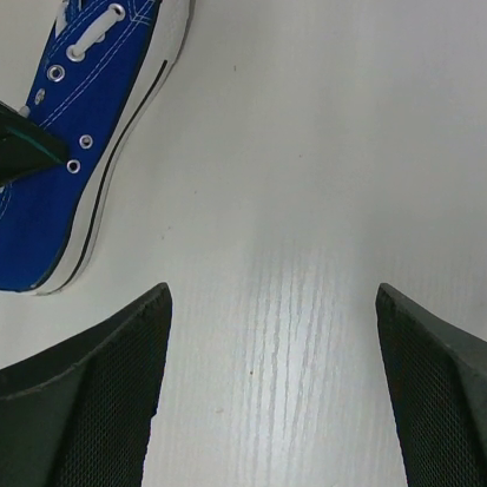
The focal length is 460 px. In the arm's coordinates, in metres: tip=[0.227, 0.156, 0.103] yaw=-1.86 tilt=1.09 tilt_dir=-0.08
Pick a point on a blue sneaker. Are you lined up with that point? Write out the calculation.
Blue sneaker: pixel (112, 46)
Going straight down, the gripper lands at: (341, 302)
Offset right in the image ≈ -0.116 m
Offset up in the image ≈ 0.146 m
Image right, in the arm's axes = (cos(yaw), sin(yaw)) = (cos(-1.86), sin(-1.86)) = (-0.285, -0.958)
Image up, in the arm's axes = (-sin(yaw), cos(yaw)) = (0.958, -0.285)
Move = offset right · image right + offset up · image up = -0.116 · (-0.285, -0.958) + 0.146 · (0.958, -0.285) = (0.173, 0.070) m
Target = tip + move = (0.227, 0.156) + (0.173, 0.070) = (0.400, 0.226) m
Distance to move = √(0.173² + 0.070²) = 0.187 m
Lined up (within 0.02 m)? 0.187 ≥ 0.02, so no
